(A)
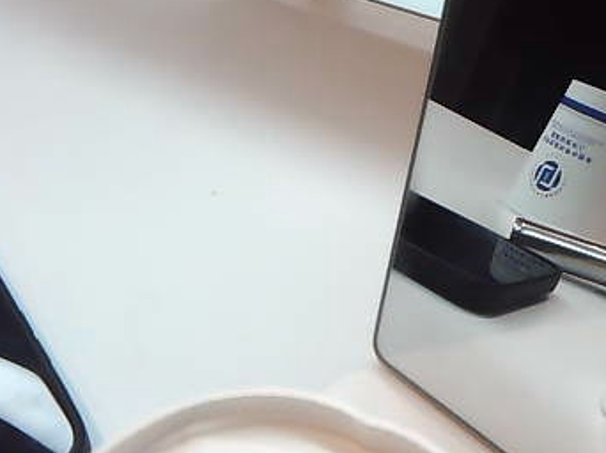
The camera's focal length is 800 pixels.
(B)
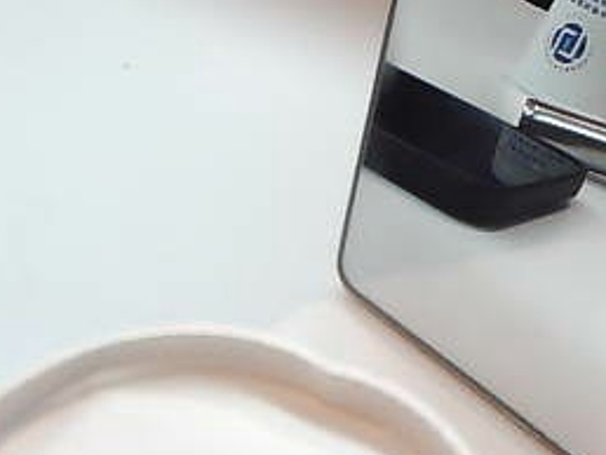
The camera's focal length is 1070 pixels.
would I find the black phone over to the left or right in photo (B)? Right
